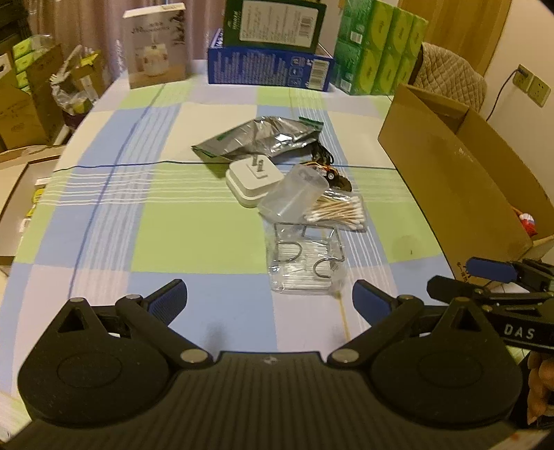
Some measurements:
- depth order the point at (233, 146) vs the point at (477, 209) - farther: The point at (233, 146)
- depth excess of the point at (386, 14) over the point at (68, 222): 143 millimetres
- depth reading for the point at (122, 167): 331 millimetres
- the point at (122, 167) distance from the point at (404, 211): 420 millimetres
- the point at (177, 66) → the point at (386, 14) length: 492 millimetres
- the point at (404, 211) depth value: 348 millimetres
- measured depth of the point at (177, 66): 481 millimetres
